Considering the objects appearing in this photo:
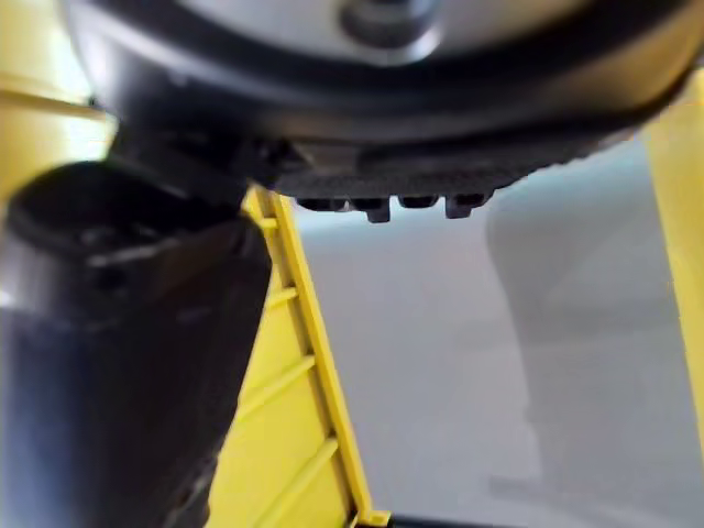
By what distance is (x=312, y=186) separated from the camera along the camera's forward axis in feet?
0.22

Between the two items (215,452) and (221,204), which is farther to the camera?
(215,452)

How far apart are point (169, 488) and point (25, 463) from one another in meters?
0.03

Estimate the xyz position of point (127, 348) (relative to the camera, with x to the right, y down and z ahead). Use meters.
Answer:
(-0.034, 0.011, 0.049)

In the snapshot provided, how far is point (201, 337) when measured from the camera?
0.199 feet

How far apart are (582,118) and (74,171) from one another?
0.08 m

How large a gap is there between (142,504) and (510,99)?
0.10 metres

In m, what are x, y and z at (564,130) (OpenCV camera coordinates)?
(0.034, -0.024, 0.055)

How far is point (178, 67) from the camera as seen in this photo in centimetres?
4.5

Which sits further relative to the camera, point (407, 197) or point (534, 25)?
point (407, 197)

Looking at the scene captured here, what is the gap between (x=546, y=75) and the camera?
4.7cm

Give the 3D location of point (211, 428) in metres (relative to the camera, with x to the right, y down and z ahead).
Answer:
(-0.033, 0.035, 0.074)

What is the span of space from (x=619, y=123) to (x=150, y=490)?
107 millimetres

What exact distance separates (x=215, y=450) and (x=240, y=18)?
3.39 inches

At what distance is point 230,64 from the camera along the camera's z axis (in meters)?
0.04

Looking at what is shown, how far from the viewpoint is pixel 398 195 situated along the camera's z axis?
75mm

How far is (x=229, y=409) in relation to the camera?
0.08 meters

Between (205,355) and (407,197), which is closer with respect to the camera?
(205,355)

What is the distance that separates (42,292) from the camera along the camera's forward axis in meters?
0.04

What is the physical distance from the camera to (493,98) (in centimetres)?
5.0
